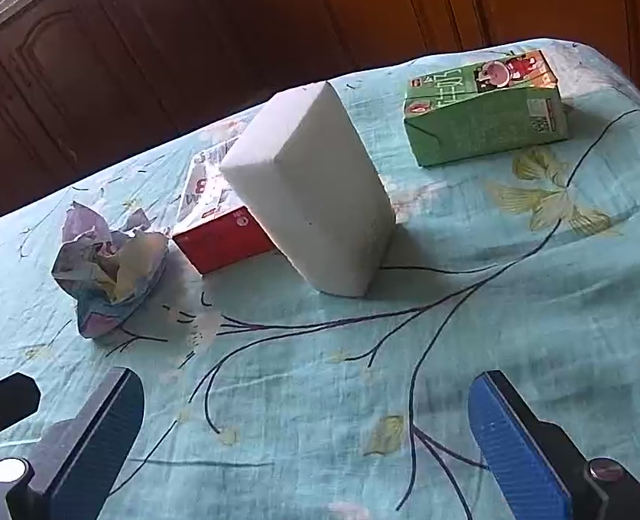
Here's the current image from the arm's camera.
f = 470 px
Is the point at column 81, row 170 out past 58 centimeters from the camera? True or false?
true

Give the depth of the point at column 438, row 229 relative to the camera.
20 centimeters

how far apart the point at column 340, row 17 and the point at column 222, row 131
79 centimeters

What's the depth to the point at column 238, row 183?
16 centimeters

